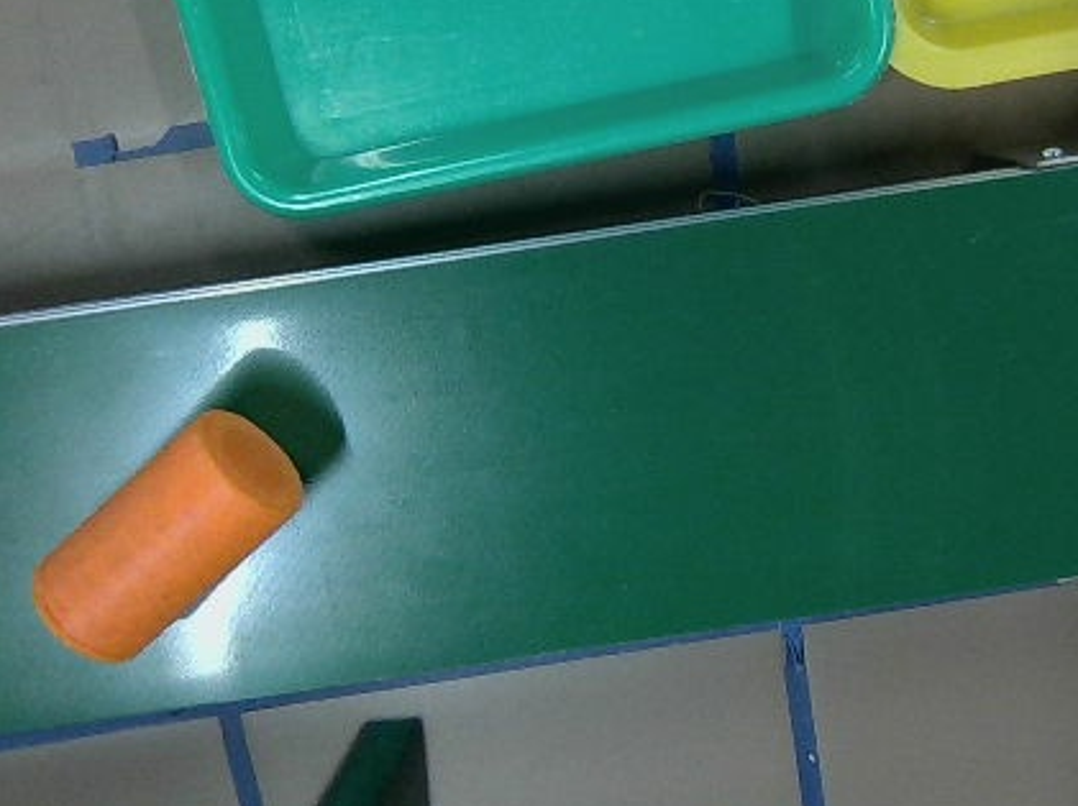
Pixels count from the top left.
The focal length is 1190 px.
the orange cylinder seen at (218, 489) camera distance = 38.7 cm
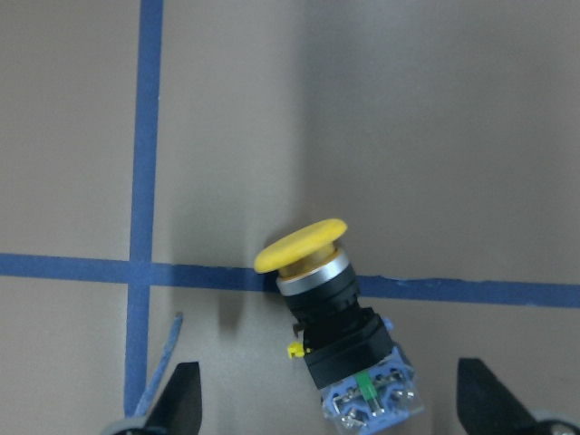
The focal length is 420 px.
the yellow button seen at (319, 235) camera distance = 15.5 cm
